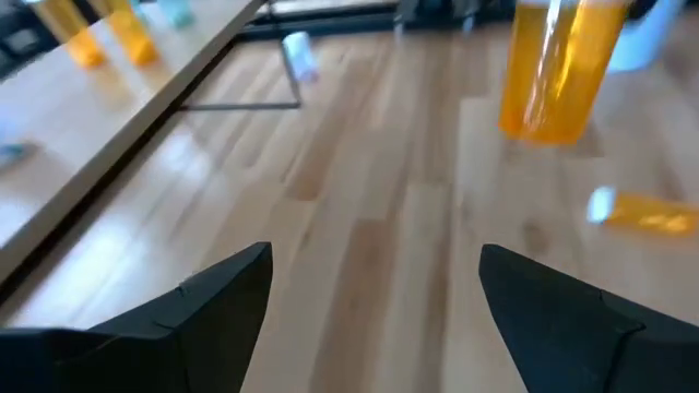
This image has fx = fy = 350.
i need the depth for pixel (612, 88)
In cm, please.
approximately 39.5 cm

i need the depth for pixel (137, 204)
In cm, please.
approximately 40.5 cm

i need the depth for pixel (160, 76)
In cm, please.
approximately 27.4 cm

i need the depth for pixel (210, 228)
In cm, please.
approximately 35.9 cm

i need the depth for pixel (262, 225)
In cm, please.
approximately 35.0 cm

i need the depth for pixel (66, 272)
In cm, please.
approximately 35.3 cm

